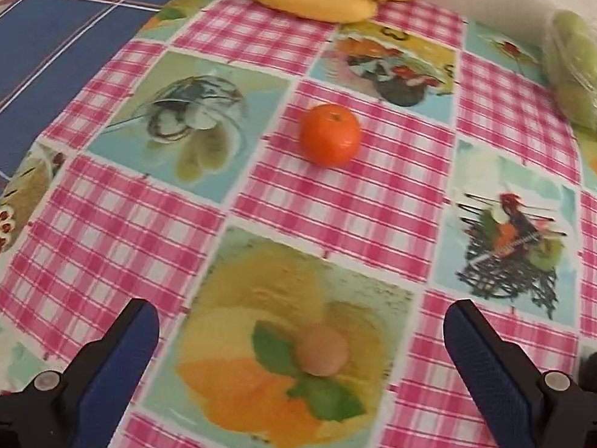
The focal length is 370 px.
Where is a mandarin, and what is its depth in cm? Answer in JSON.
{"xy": [330, 135], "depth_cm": 21.5}
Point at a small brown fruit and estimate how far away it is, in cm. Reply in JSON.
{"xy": [322, 350], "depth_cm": 16.5}
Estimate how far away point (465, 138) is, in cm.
26.0
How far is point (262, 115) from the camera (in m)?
0.257
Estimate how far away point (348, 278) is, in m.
0.203
